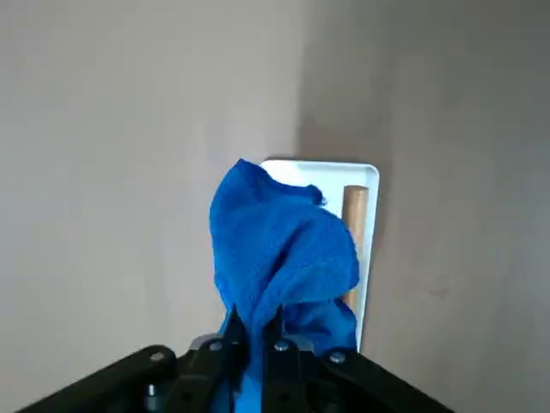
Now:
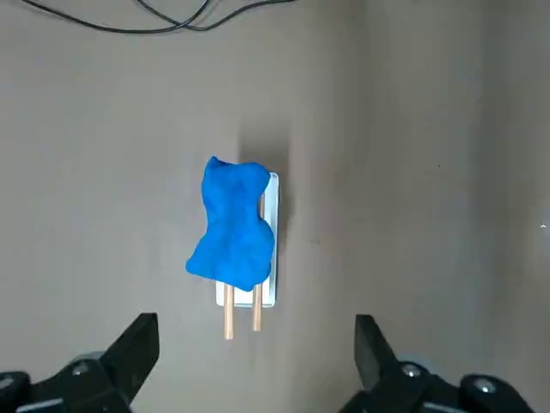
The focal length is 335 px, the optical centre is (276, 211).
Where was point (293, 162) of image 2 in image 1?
[410, 142]
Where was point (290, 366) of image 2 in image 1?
out of view
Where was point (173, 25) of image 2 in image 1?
out of view
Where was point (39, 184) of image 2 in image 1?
out of view
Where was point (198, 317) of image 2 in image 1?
hidden
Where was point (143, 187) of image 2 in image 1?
[127, 186]
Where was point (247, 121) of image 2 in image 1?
[317, 55]
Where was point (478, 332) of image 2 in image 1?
out of view
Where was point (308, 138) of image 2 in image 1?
[447, 89]
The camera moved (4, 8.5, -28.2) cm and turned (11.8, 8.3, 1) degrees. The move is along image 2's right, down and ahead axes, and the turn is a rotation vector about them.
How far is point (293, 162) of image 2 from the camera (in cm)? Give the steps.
Same point in image 1: (410, 142)
Lens distortion: small
Without the rotation = (410, 142) rotated by (-11.8, -8.3, -1) degrees = (354, 212)
Disparity in x = 354 - 293 = 61 px
Pixels from centre = 354 - 276 = 78 px
Depth = (focal length · move right - pixels from centre · move ahead) / disparity = (335 · 4 - 78 · (-28.2)) / 61 = (1340 - (-2199.6)) / 61 = 3539.6 / 61 = 58.0 cm
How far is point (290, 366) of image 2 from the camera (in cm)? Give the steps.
Same point in image 1: out of view, so can't triangulate
Estimated depth ≈ 60.9 cm
